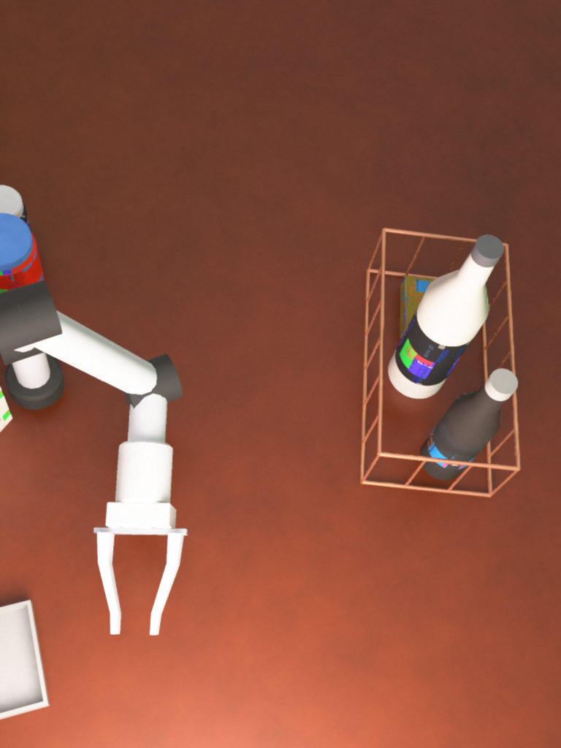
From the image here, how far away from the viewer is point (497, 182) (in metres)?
1.353

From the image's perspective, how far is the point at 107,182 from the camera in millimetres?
1267

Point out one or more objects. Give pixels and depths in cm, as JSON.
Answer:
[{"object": "bottle", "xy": [468, 425], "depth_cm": 99.6}]

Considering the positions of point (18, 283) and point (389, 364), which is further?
point (389, 364)

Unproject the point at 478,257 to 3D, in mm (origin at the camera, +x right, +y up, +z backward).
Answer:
(205, 121, -925)

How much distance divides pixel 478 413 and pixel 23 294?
0.497m

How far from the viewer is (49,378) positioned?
1089 mm

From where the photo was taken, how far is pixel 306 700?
99.5cm

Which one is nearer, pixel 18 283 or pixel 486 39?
pixel 18 283

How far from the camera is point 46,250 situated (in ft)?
3.958

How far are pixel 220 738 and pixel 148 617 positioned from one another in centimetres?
15.4

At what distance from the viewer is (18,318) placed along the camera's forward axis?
78.9 cm

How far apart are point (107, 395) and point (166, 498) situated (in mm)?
225

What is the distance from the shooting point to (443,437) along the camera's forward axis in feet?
3.436

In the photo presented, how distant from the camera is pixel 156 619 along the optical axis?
91.8 centimetres

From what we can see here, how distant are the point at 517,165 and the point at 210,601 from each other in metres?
0.811

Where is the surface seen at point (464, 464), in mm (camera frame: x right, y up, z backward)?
(213, -104, -1029)

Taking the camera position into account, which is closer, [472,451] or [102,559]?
[102,559]
